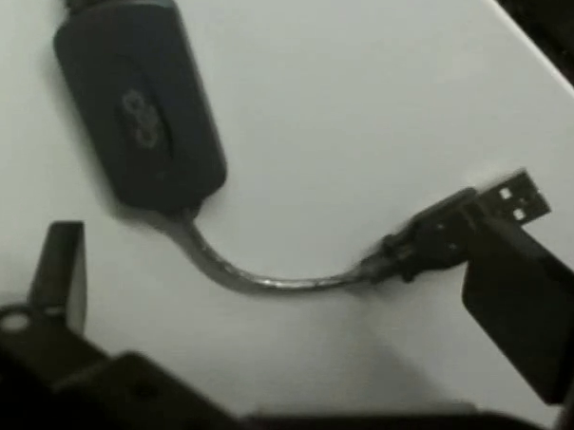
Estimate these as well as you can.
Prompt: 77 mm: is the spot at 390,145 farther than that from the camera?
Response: yep

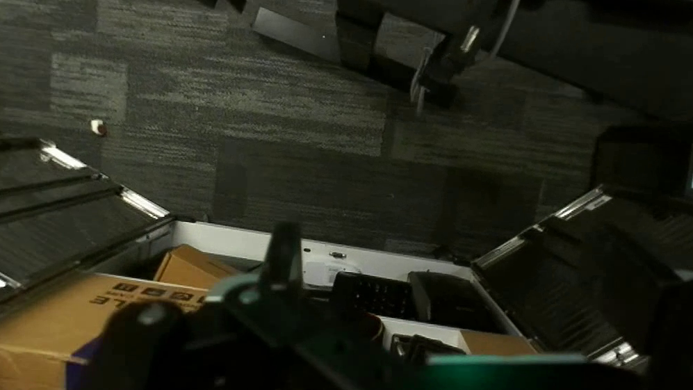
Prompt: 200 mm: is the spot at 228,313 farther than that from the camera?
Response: nope

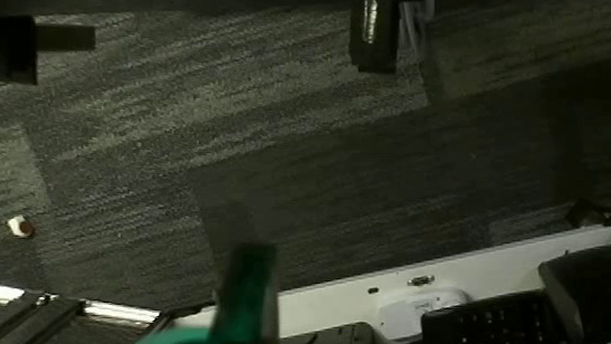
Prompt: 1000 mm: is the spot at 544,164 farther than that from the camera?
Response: yep

